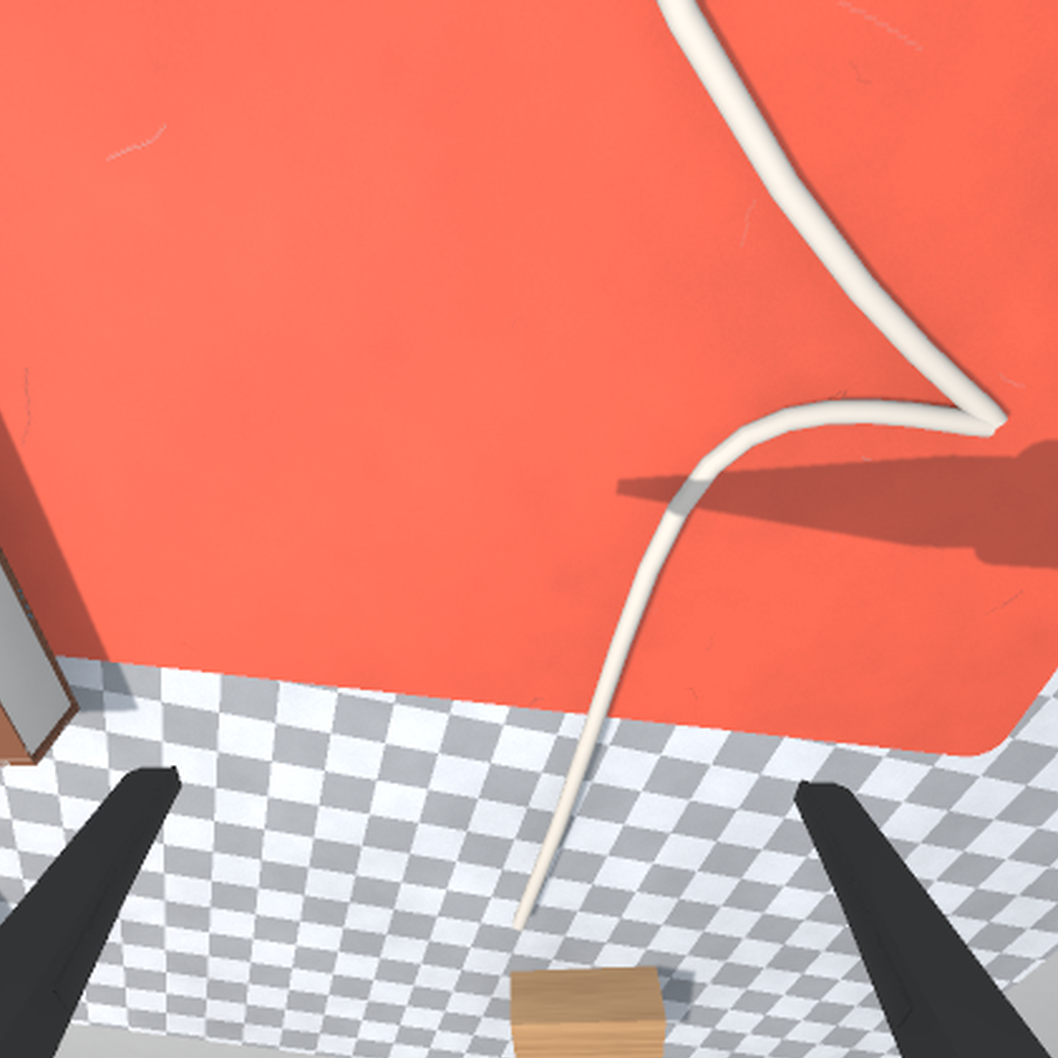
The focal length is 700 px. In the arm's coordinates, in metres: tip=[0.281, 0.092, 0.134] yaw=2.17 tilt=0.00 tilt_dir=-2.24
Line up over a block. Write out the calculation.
Block: at (588, 1018)
Where the gripper would land: (495, 477)
Offset right in the image ≈ 0.050 m
Offset up in the image ≈ -0.255 m
Image right, in the arm's axes = (cos(yaw), sin(yaw)) = (cos(2.17), sin(2.17)) = (-0.564, 0.826)
Image up, in the arm's axes = (-sin(yaw), cos(yaw)) = (-0.826, -0.564)
Move = offset right * image right + offset up * image up = 0.050 * (-0.564, 0.826) + (-0.255) * (-0.826, -0.564) = (0.182, 0.185) m
New position = tip + move = (0.281, 0.092) + (0.182, 0.185) = (0.463, 0.277) m
Length of the move = sqrt(0.182^2 + 0.185^2) = 0.260 m
Lined up before the move (within 0.02 m)? 0.260 >= 0.02, so no
